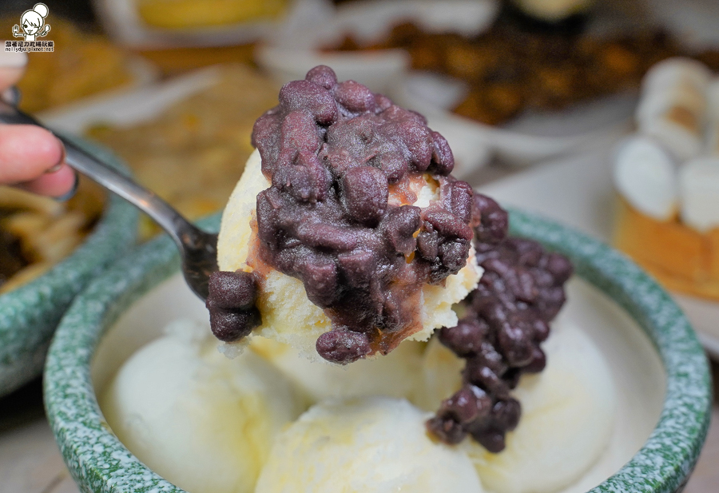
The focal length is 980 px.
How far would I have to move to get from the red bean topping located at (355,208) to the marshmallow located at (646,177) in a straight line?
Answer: 18.3 centimetres.
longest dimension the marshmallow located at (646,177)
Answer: 3.1 centimetres.
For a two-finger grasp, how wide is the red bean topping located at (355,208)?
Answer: 4.3 centimetres.
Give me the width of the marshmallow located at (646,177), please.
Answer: 2.2 centimetres.
